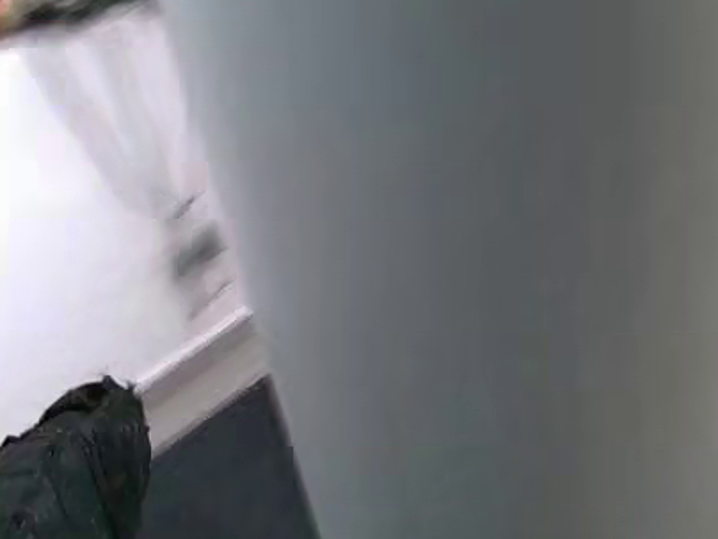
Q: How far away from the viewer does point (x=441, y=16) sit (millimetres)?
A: 39 millimetres.
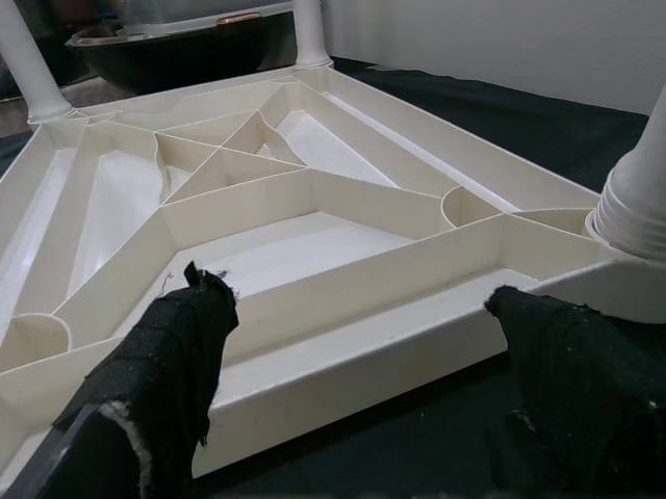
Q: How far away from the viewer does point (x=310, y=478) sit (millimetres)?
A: 135 millimetres.
